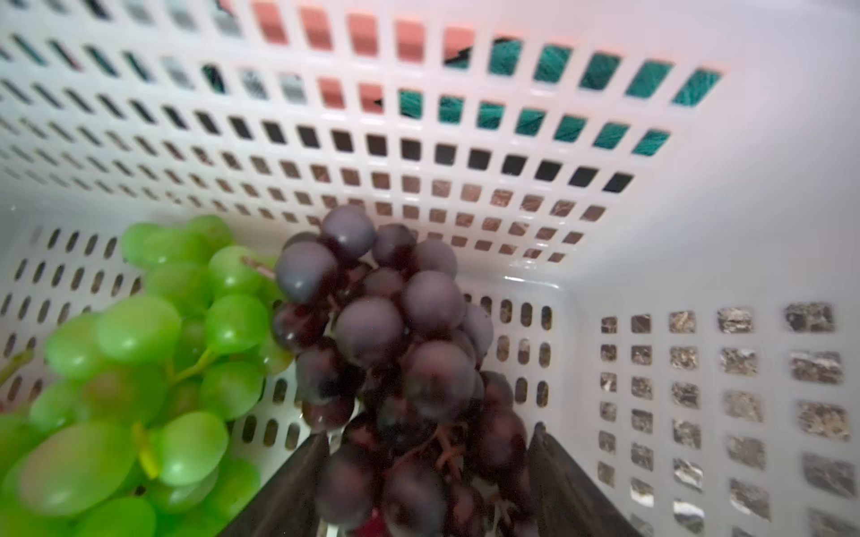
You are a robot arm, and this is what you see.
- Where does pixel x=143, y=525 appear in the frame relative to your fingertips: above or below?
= below
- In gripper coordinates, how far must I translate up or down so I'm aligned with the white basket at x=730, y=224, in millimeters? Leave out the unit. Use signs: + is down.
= -64
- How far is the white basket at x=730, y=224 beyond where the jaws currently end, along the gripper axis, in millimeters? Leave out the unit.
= 14
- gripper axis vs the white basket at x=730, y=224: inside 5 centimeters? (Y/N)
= N
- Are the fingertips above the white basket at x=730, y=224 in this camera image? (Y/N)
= N
